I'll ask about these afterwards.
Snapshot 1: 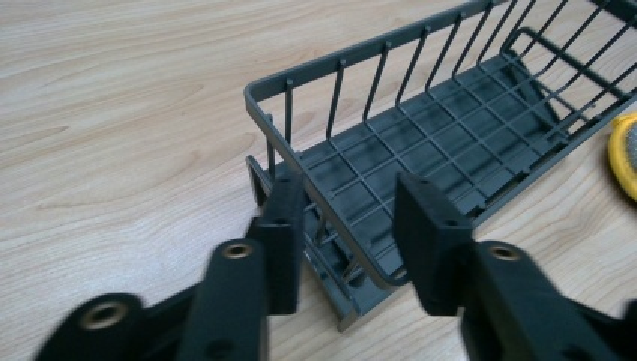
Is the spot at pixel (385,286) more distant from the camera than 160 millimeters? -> No.
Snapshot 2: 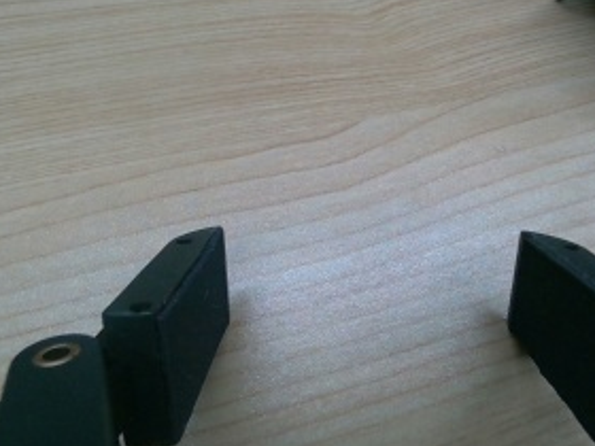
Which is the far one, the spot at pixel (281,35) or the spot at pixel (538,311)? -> The spot at pixel (281,35).
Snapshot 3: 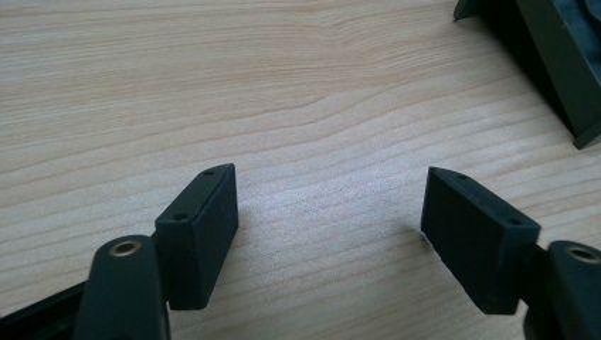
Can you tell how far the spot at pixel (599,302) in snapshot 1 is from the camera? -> 206 millimeters.
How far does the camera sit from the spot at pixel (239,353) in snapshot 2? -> 106 millimeters.
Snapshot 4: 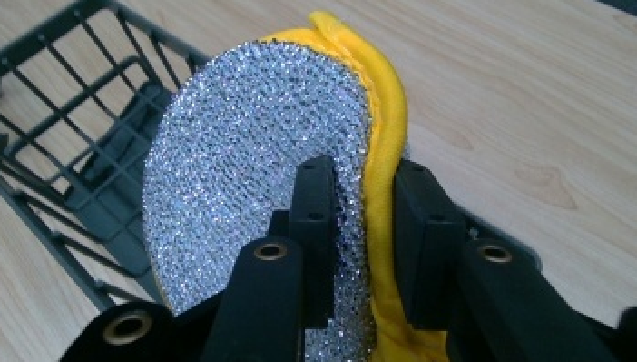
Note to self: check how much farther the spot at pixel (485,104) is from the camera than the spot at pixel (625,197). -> 43 millimeters.
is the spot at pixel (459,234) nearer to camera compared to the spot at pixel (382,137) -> Yes.
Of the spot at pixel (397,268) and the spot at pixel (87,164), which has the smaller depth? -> The spot at pixel (397,268).
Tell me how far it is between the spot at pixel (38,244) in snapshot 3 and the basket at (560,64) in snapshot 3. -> 210 millimeters.
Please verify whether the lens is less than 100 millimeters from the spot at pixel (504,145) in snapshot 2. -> No.
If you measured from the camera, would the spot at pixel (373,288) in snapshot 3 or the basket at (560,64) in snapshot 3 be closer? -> The spot at pixel (373,288) in snapshot 3.
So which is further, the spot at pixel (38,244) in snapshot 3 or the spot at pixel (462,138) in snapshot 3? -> The spot at pixel (462,138) in snapshot 3.
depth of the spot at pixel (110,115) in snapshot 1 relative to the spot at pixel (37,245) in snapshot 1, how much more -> 51 millimeters.
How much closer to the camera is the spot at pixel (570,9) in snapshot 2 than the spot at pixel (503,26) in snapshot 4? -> 136 millimeters.
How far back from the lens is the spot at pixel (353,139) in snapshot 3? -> 130 millimeters.
